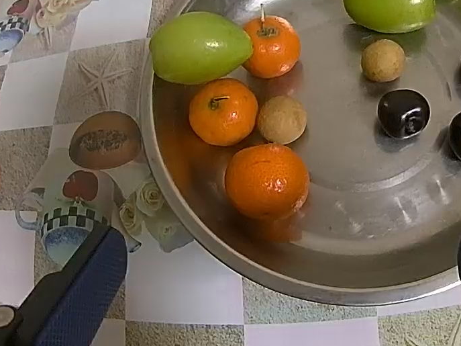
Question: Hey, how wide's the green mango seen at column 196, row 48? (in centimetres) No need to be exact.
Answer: 5 cm

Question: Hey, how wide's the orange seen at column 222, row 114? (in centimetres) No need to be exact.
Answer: 4 cm

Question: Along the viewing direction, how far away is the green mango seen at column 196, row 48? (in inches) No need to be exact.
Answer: 8 in

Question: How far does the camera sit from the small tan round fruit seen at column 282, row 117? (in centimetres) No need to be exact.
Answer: 21 cm

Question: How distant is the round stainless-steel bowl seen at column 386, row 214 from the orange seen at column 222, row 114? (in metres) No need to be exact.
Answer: 0.10 m

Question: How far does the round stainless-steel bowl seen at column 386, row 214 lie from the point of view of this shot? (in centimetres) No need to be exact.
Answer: 21 cm

